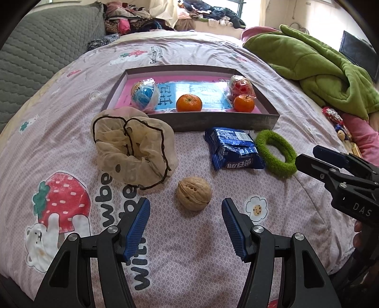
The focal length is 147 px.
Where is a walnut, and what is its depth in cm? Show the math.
Location: (193, 193)
Edge pixels: (175, 189), (211, 197)
Span in pixels = sqrt((211 - 175)**2 + (197 - 189)**2) = 37 px
Physical span ~ 3.5 cm
Distance from the camera = focal length * physical span / span in pixels = 147 * 3.5 / 37 = 13.9 cm
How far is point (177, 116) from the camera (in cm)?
18.9
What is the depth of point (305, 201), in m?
0.15
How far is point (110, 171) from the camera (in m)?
0.14
